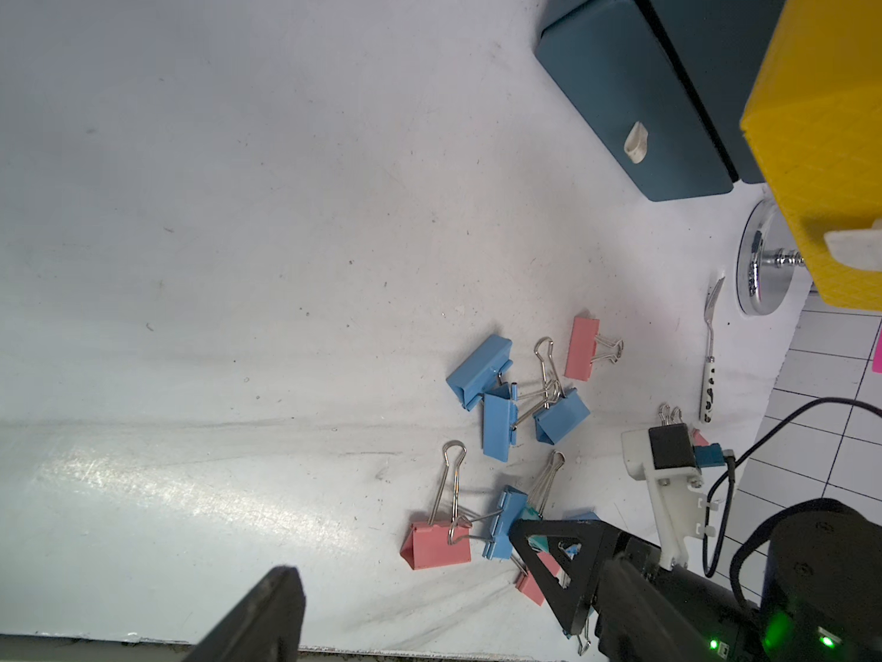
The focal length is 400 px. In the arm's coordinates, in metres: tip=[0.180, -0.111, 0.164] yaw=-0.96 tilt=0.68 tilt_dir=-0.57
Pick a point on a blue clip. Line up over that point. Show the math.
Blue clip: pixel (473, 379)
Spot straight below the gripper: (271, 402)
Offset right in the picture ~ 0.128 m
Offset up in the picture ~ -0.005 m (measured in the arm's xy plane; from this camera angle, the point appears above the landing spot)
Picture right, in the arm's axes = (cos(yaw), sin(yaw)) = (cos(-0.96), sin(-0.96)) = (0.574, -0.819)
Picture up, in the arm's axes = (-sin(yaw), cos(yaw)) = (0.819, 0.574)
Move = offset right * picture right + offset up * picture up = 0.128 * (0.574, -0.819) + (-0.005) * (0.819, 0.574) = (0.069, -0.108) m
Target = tip + move = (0.180, -0.111) + (0.069, -0.108) = (0.249, -0.219) m
Distance to move = sqrt(0.069**2 + (-0.108)**2) = 0.128 m
Lined up to begin with (within 0.02 m)? 0.128 >= 0.02, so no
